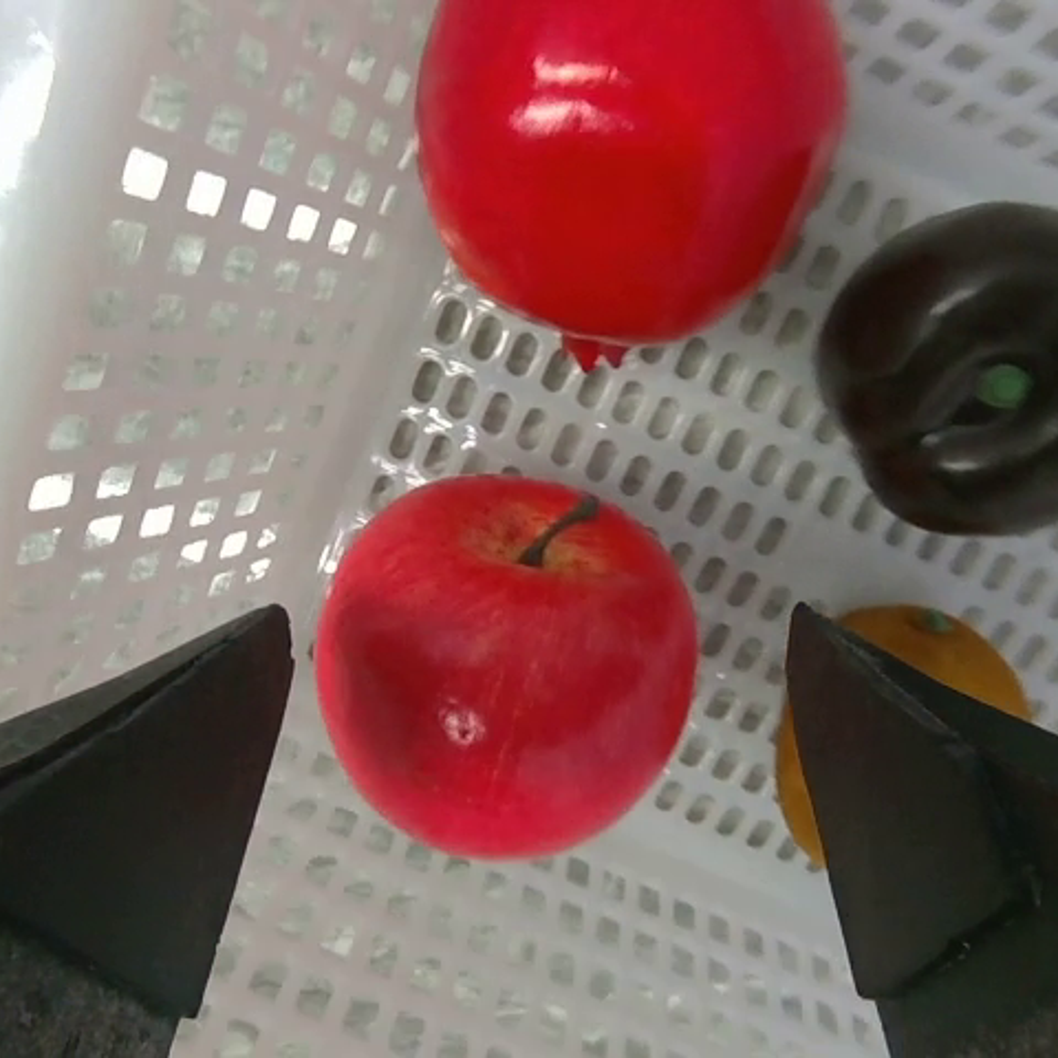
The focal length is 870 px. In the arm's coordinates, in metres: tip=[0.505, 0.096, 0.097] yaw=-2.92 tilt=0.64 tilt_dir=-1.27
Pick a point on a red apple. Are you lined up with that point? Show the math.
Red apple: pixel (508, 664)
Going straight down, the gripper lands at: (532, 631)
Error right in the picture ≈ -0.003 m
Error up in the picture ≈ -0.004 m
Picture right, in the arm's axes = (cos(yaw), sin(yaw)) = (cos(-2.92), sin(-2.92)) = (-0.976, -0.220)
Picture up, in the arm's axes = (-sin(yaw), cos(yaw)) = (0.220, -0.976)
Move = error right × picture right + error up × picture up = -0.003 × (-0.976, -0.220) + (-0.004) × (0.220, -0.976) = (0.002, 0.005) m
New position = tip + move = (0.505, 0.096) + (0.002, 0.005) = (0.507, 0.101) m
Distance to move = √(0.002² + 0.005²) = 0.005 m
Lined up (within 0.02 m)? 0.005 < 0.02, so yes
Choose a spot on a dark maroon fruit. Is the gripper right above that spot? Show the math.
Dark maroon fruit: pixel (992, 364)
Going straight down, the gripper lands at: (532, 631)
Error right in the picture ≈ 0.080 m
Error up in the picture ≈ 0.045 m
Picture right, in the arm's axes = (cos(yaw), sin(yaw)) = (cos(-2.92), sin(-2.92)) = (-0.976, -0.220)
Picture up, in the arm's axes = (-sin(yaw), cos(yaw)) = (0.220, -0.976)
Move = error right × picture right + error up × picture up = 0.080 × (-0.976, -0.220) + 0.045 × (0.220, -0.976) = (-0.068, -0.062) m
New position = tip + move = (0.505, 0.096) + (-0.068, -0.062) = (0.437, 0.034) m
Distance to move = √((-0.068)² + (-0.062)²) = 0.092 m
Lined up (within 0.02 m)? 0.092 ≥ 0.02, so no
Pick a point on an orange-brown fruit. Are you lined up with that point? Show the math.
Orange-brown fruit: pixel (957, 657)
Going straight down, the gripper lands at: (532, 631)
Error right in the picture ≈ 0.089 m
Error up in the picture ≈ -0.020 m
Picture right, in the arm's axes = (cos(yaw), sin(yaw)) = (cos(-2.92), sin(-2.92)) = (-0.976, -0.220)
Picture up, in the arm's axes = (-sin(yaw), cos(yaw)) = (0.220, -0.976)
Move = error right × picture right + error up × picture up = 0.089 × (-0.976, -0.220) + (-0.020) × (0.220, -0.976) = (-0.091, 0.000) m
New position = tip + move = (0.505, 0.096) + (-0.091, 0.000) = (0.414, 0.096) m
Distance to move = √((-0.091)² + 0.000²) = 0.091 m
Lined up (within 0.02 m)? 0.091 ≥ 0.02, so no
